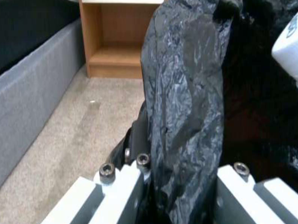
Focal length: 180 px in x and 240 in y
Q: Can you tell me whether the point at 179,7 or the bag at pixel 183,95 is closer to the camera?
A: bag at pixel 183,95
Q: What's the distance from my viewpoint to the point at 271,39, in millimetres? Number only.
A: 158
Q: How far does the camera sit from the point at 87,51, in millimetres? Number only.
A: 906
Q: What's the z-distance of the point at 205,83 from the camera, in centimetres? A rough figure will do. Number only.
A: 9
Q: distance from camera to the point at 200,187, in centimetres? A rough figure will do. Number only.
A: 8
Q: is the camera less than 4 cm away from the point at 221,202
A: no
